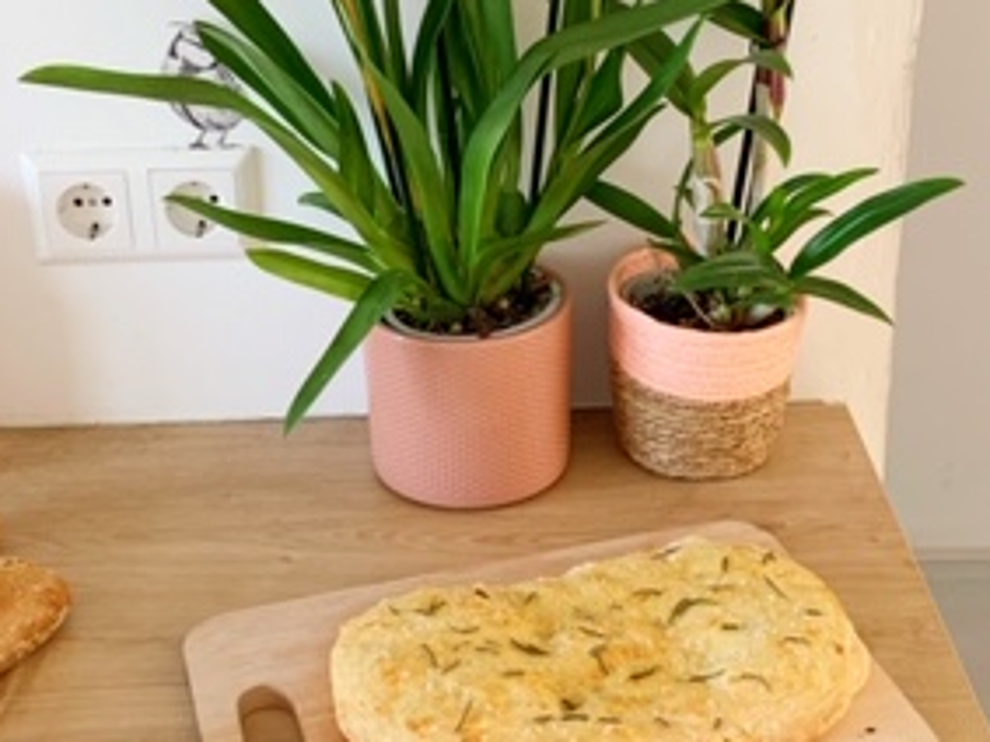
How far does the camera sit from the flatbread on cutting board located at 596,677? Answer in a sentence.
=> Along the camera's viewing axis, the flatbread on cutting board located at 596,677 is 1192 mm out.
